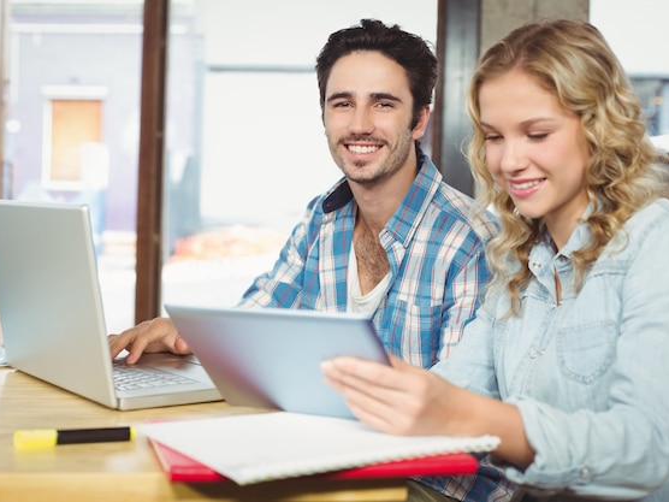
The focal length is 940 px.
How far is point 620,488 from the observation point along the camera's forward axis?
1102 millimetres

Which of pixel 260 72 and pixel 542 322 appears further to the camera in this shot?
pixel 260 72

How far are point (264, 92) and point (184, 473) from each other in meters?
2.99

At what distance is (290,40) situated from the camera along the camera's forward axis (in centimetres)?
373

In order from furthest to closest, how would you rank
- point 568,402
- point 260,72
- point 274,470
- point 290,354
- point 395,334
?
1. point 260,72
2. point 395,334
3. point 568,402
4. point 290,354
5. point 274,470

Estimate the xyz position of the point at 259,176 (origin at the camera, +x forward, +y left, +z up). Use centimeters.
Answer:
(383, 31, 30)

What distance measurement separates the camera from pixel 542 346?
1.34 metres

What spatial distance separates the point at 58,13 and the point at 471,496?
20.6ft

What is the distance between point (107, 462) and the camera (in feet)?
3.33

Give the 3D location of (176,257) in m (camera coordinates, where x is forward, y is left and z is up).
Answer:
(3.93, 0.66, -0.03)

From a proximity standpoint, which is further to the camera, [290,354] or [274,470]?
[290,354]

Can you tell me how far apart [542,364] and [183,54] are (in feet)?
9.32

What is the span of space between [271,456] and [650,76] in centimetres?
275

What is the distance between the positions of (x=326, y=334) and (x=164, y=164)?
9.82 feet

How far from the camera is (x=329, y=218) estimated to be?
2115 mm

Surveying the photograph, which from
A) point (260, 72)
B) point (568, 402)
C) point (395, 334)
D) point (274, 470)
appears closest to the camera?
point (274, 470)

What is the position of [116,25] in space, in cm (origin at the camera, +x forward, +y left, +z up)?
(680, 158, 162)

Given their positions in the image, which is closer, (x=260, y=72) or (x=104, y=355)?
(x=104, y=355)

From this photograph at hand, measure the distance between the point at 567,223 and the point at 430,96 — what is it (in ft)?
2.98

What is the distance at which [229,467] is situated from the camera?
89 centimetres

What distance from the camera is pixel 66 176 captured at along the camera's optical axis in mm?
7667

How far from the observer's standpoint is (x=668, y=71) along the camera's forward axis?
3.27 meters

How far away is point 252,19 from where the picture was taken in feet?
12.4
